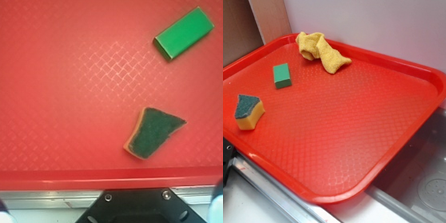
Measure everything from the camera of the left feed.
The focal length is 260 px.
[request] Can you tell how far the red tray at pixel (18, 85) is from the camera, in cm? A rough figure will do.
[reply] approx. 29 centimetres
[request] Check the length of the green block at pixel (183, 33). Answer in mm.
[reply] approx. 65 millimetres
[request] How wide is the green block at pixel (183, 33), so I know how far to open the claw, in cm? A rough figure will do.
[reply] approx. 3 centimetres
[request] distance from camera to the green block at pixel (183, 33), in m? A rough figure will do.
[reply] approx. 0.28 metres
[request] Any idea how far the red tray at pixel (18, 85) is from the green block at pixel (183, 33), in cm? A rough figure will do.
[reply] approx. 19 centimetres
